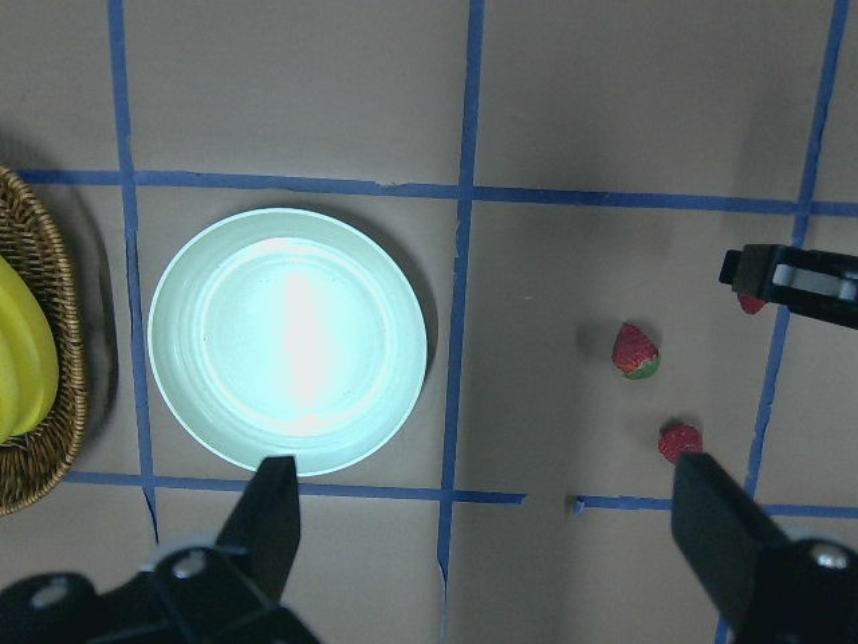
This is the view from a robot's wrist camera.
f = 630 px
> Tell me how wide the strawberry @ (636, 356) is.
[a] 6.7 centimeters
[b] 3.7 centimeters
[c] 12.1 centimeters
[b] 3.7 centimeters
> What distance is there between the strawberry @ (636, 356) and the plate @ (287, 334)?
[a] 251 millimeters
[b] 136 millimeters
[a] 251 millimeters
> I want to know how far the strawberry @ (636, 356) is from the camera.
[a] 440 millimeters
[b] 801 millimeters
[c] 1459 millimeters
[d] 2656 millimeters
[a] 440 millimeters
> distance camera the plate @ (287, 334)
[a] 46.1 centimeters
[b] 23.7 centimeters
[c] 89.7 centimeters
[a] 46.1 centimeters
